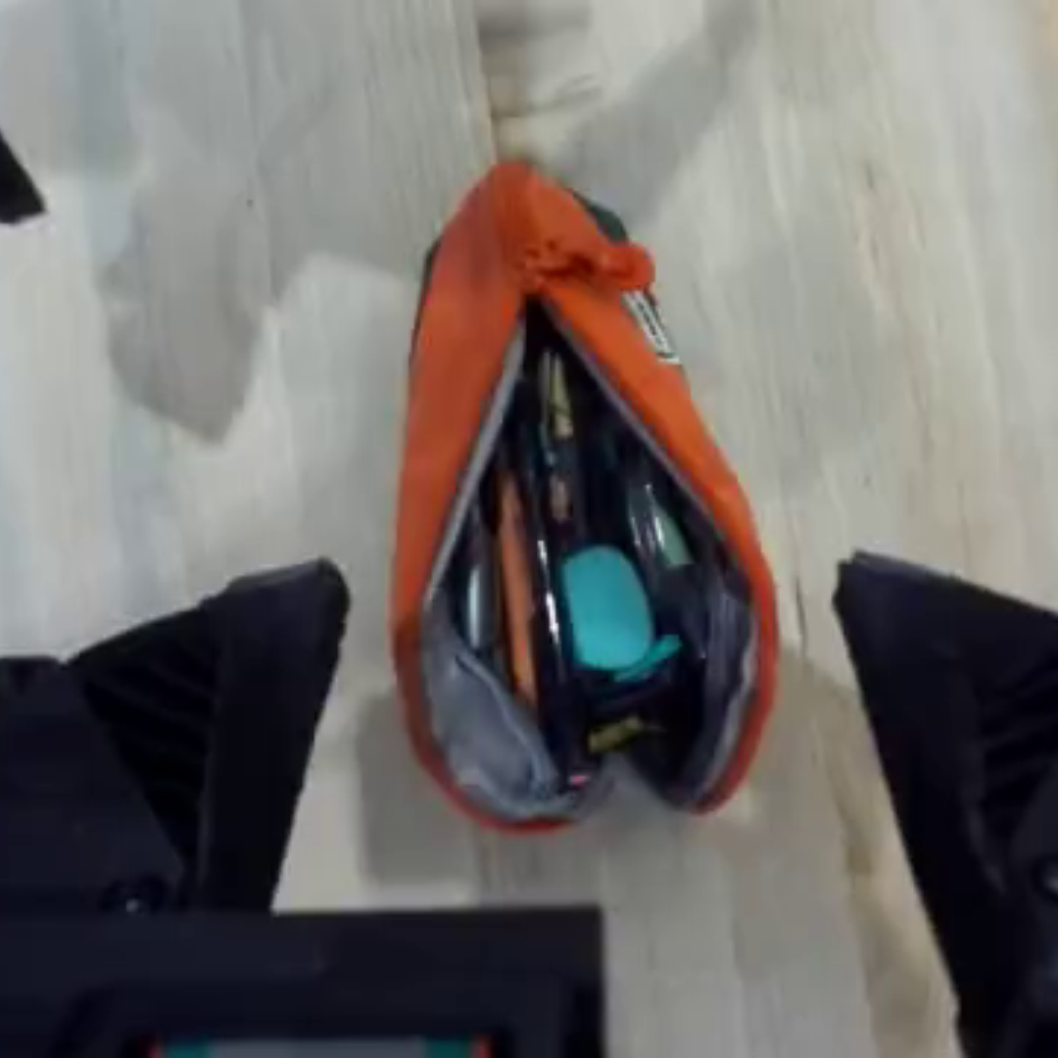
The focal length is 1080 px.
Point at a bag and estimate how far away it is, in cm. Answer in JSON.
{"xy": [583, 592], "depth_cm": 36.6}
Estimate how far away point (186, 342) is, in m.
0.410
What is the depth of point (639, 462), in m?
0.378
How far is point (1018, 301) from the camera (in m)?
0.425
